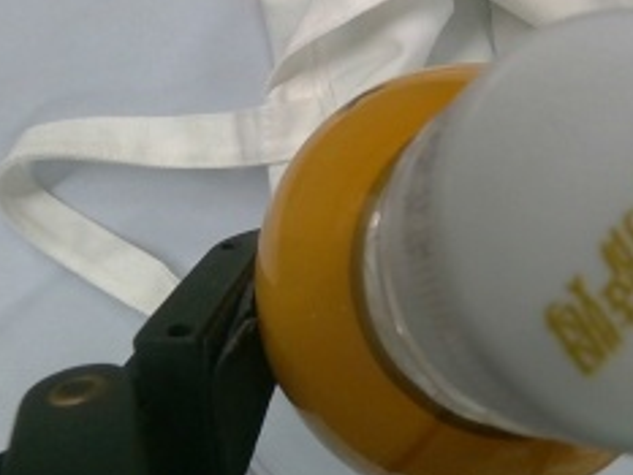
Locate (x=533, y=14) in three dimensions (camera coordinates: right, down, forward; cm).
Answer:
(10.2, -10.5, 26.3)

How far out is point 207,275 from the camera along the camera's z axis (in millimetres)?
89

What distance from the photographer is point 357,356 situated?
73 mm

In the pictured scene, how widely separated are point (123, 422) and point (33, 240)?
240 millimetres

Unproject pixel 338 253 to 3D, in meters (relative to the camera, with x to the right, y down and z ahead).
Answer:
(0.003, 0.002, 0.075)

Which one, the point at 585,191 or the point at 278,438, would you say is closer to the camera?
the point at 585,191

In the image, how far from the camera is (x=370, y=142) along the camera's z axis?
0.256ft

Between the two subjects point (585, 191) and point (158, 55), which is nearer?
point (585, 191)

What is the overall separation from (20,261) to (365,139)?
0.25m

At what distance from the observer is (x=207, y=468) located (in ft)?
0.25

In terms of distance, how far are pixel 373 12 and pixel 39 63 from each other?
0.536ft

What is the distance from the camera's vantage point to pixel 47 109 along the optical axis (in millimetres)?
296

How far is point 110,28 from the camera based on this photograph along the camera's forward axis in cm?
30.2

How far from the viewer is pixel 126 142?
26.7 cm

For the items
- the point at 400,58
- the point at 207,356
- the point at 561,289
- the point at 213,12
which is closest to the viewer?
the point at 561,289

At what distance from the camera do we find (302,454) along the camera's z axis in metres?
0.28

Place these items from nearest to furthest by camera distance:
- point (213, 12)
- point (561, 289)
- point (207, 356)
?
1. point (561, 289)
2. point (207, 356)
3. point (213, 12)

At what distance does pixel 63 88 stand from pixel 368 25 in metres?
0.15

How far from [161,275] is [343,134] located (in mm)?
213

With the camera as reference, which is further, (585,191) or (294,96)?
(294,96)

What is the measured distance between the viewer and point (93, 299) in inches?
11.25

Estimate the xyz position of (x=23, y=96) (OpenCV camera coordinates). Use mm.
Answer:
(-135, -66, 296)
